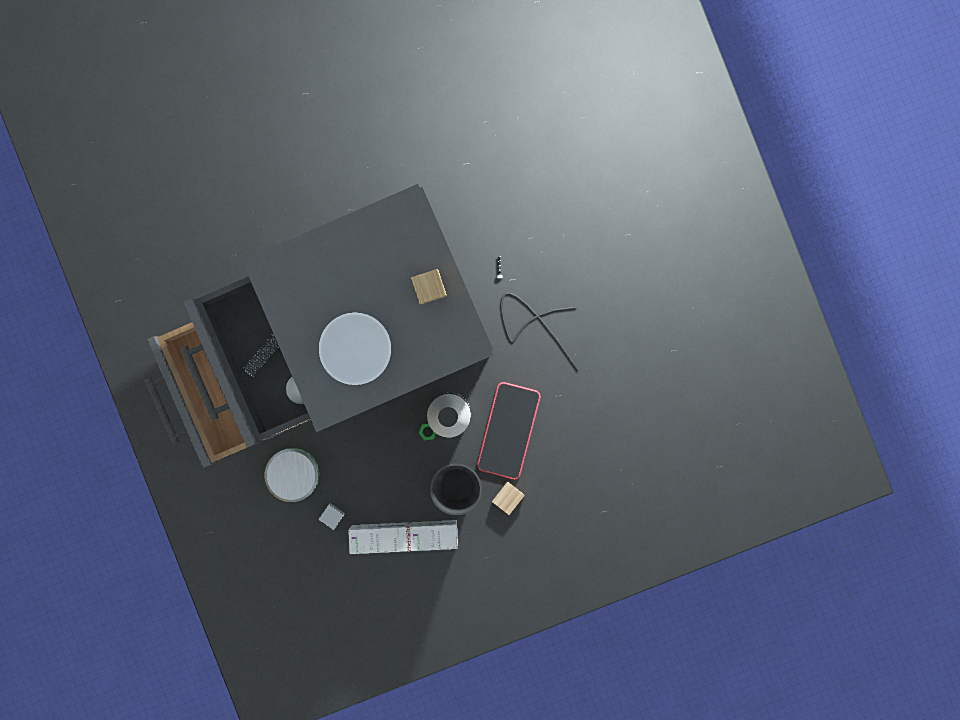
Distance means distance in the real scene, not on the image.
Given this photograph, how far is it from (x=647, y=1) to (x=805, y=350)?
61.5 centimetres

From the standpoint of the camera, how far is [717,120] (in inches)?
123.94

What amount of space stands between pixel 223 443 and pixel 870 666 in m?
1.640

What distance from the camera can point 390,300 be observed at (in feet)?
8.378

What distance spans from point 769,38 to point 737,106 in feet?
3.032

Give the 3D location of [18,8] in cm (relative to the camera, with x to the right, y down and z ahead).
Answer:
(-74.1, -56.4, 314.8)

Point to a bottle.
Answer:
[449, 415]

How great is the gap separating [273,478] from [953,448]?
158.4 centimetres

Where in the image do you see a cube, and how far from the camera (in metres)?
(428, 286), 2.517 metres

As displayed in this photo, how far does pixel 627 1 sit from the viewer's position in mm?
3148

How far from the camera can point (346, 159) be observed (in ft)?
10.330

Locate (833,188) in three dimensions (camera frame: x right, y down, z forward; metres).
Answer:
(0.725, -0.352, 4.020)

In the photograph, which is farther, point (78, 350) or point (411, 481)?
point (78, 350)

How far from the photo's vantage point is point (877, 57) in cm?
401.9

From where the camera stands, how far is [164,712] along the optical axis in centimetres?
402.4

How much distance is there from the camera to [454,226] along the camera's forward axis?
3.149 metres

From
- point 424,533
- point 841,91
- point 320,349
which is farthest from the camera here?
point 841,91

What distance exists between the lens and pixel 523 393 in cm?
314.2

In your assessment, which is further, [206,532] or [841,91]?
[841,91]
